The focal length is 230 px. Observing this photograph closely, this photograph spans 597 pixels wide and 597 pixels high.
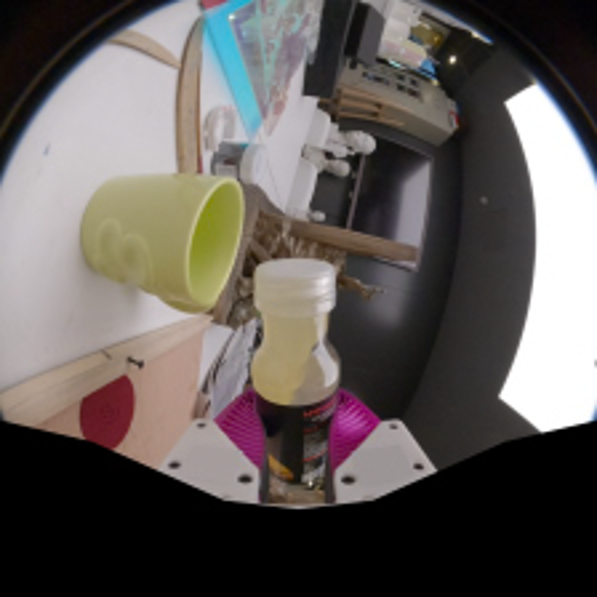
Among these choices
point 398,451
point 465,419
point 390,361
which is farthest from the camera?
point 390,361

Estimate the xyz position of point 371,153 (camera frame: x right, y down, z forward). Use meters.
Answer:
(0.815, -1.634, 2.182)

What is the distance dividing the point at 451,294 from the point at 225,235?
297.8 cm

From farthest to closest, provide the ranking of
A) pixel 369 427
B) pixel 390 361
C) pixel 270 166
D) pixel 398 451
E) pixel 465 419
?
pixel 390 361 → pixel 465 419 → pixel 270 166 → pixel 369 427 → pixel 398 451

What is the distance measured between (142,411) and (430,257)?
113.96 inches

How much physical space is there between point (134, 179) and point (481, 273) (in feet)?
8.98

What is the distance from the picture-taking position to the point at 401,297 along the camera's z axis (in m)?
2.51

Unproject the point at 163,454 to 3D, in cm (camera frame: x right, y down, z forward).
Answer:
(-21.2, 24.5, 24.9)

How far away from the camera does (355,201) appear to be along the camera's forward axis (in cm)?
227.3

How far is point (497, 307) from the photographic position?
5.252ft

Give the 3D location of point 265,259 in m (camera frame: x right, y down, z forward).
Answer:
(-0.067, -0.072, 0.443)

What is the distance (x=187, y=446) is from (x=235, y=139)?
365mm

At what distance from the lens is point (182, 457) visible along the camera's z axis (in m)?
0.06

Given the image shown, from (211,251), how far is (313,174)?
1.41 meters

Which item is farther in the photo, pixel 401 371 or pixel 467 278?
pixel 401 371

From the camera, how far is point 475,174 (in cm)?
194.6

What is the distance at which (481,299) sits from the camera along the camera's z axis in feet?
6.13

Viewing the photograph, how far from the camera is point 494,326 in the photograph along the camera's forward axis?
1.59 m

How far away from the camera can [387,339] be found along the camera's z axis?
2.59 m

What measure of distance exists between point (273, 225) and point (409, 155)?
2677 mm

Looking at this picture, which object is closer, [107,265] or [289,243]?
[107,265]

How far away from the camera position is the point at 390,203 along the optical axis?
89.21 inches

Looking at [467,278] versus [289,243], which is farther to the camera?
[467,278]
